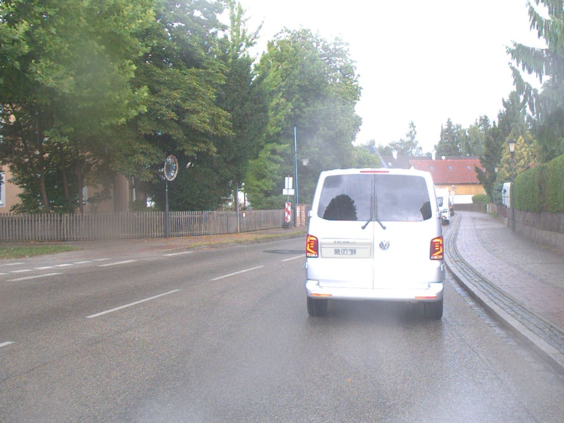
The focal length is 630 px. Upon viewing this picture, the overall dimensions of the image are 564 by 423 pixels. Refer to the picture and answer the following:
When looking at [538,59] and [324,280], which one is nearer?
[324,280]

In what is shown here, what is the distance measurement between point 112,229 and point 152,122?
433 centimetres

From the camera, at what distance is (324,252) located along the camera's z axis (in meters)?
7.99

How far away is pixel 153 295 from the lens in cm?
1097

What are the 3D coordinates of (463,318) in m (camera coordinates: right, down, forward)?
(2.41, 1.36, 8.32)

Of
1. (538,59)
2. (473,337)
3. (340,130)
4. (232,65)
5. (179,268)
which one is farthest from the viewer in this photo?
(340,130)

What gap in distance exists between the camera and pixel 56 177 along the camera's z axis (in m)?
25.0

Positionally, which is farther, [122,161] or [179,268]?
[122,161]

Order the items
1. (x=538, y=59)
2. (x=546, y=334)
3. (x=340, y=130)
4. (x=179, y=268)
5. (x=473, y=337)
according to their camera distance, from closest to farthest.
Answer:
(x=546, y=334), (x=473, y=337), (x=179, y=268), (x=538, y=59), (x=340, y=130)

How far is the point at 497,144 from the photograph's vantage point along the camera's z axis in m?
59.2

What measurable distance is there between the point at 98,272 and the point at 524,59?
14.1 m

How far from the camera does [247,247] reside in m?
22.3

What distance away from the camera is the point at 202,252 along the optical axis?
19196 mm

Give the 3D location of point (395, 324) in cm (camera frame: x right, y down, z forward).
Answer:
(143, 135, 791)

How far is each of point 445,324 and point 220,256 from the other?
35.4ft

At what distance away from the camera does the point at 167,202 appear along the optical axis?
90.0 ft

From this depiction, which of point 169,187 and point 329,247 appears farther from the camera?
point 169,187

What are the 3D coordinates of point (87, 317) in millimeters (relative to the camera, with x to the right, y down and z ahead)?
(-2632, 1365, 8827)

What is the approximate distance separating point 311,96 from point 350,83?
38.1ft

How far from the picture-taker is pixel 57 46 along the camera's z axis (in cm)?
1675

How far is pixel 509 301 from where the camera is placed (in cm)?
906

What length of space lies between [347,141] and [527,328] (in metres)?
45.2

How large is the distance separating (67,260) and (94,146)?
19.9 feet
